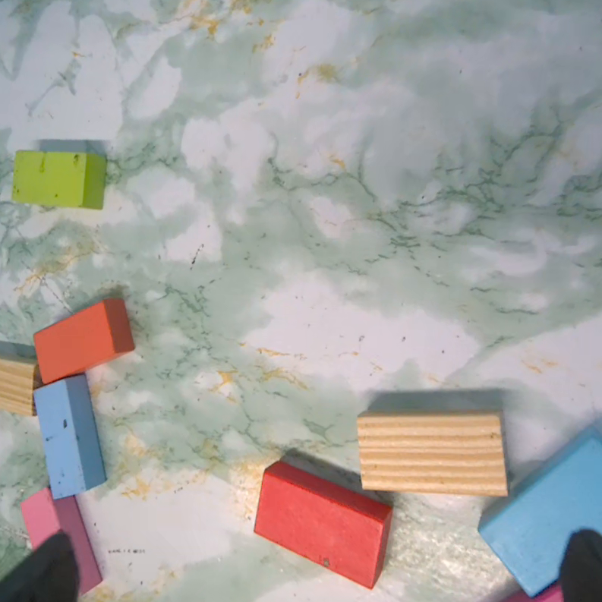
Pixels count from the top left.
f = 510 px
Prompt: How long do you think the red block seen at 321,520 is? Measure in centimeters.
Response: Approx. 5.8 centimeters

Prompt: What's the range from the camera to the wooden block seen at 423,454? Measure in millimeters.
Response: Approx. 205 millimeters

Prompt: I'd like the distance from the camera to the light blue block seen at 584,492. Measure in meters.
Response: Approx. 0.183 meters

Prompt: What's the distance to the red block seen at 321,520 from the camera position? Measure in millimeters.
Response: Approx. 220 millimeters

